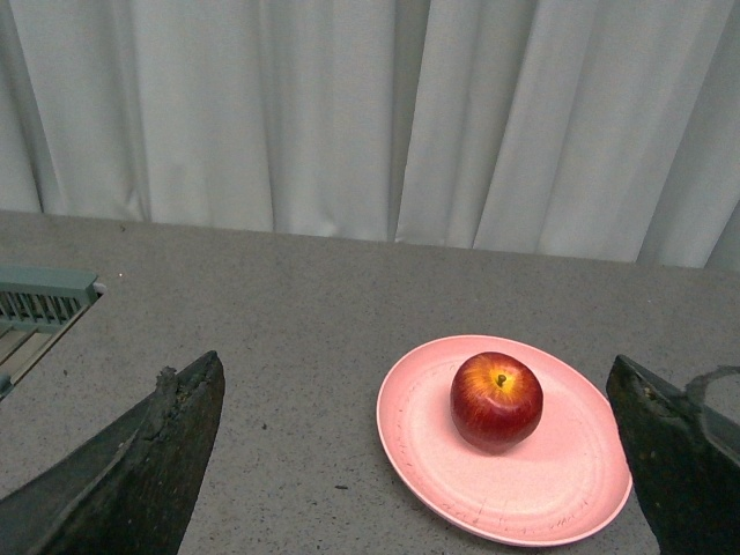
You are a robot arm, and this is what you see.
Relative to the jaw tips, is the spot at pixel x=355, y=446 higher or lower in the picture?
In the picture, the spot at pixel x=355, y=446 appears lower than the jaw tips.
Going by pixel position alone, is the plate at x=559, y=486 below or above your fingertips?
In the picture, the plate at x=559, y=486 is below the fingertips.
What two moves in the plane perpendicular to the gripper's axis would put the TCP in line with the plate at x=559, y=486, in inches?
Move the gripper 5.9 in right and 10.8 in down.
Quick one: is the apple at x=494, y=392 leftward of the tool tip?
no
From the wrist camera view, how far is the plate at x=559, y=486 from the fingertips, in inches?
It's 14.1 in.
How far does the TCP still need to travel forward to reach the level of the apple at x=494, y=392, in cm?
20.7 cm forward.
